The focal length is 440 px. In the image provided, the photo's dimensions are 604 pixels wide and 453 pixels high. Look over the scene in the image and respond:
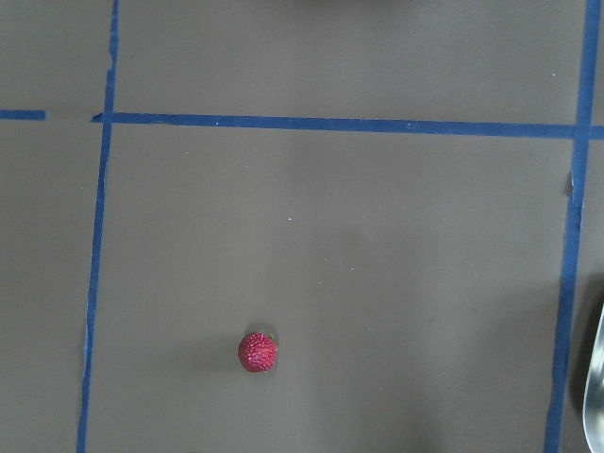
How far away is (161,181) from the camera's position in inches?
15.73

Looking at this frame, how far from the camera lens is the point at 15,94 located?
0.441 m

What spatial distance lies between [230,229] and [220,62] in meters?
0.148

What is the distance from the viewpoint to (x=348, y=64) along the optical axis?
0.359m

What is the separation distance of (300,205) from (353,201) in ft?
0.147

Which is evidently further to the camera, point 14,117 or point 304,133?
point 14,117

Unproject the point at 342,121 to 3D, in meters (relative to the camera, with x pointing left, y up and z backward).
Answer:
(-0.032, 0.086, -0.360)

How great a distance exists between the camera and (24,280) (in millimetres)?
436

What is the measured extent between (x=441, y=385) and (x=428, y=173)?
0.166 meters

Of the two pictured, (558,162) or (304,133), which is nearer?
(558,162)

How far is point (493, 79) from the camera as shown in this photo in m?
0.332

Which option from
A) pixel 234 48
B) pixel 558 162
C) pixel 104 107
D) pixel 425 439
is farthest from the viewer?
pixel 104 107

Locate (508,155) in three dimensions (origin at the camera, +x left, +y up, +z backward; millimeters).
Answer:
(-155, 53, -329)

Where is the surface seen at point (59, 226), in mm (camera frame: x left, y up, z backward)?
(238, -1, -426)

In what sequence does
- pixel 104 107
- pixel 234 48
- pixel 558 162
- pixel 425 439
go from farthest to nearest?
pixel 104 107 > pixel 234 48 > pixel 425 439 > pixel 558 162

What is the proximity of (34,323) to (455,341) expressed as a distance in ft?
1.299

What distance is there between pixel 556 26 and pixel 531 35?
0.017 meters

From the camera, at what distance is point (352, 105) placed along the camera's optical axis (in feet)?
1.175

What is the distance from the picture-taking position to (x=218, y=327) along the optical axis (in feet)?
1.264

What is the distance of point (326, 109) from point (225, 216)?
0.415 ft

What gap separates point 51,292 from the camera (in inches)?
16.84

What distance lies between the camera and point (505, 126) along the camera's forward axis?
0.330 metres

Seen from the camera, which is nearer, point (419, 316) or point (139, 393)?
point (419, 316)
